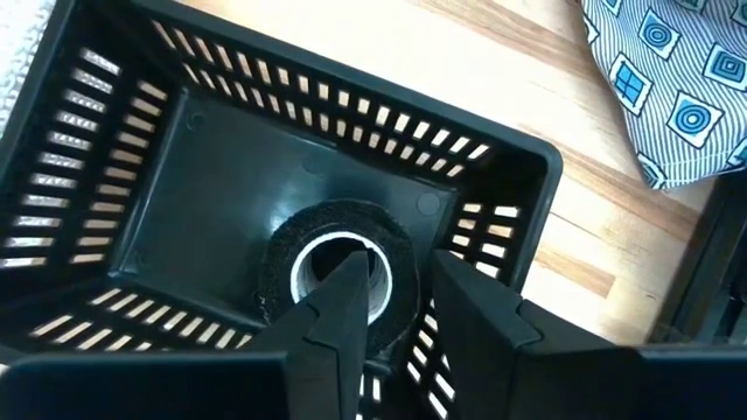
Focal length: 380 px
How far must the end effector move forward until its tips are level with the black slotted basket at (235, 153)? Roughly is fine. Tell me briefly.

Roughly 7 centimeters ahead of the tips.

The black slotted basket at (235, 153), left or right of the fingertips, and how much? Roughly is fine. Tell me briefly.

Just about 7 centimeters to the left.

